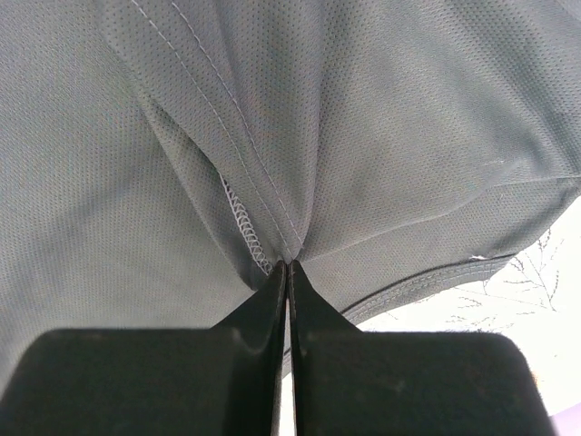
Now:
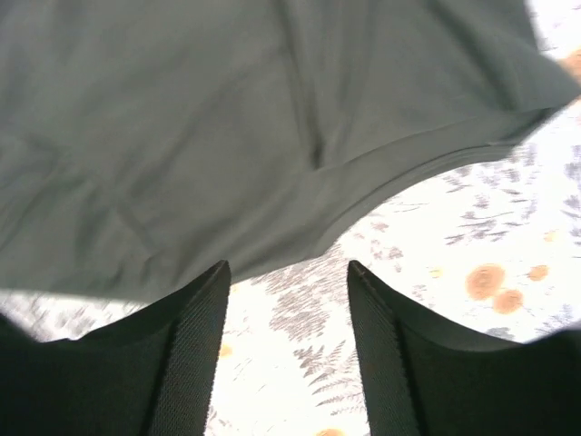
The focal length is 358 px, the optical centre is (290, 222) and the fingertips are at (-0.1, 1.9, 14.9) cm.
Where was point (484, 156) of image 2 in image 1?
[467, 277]
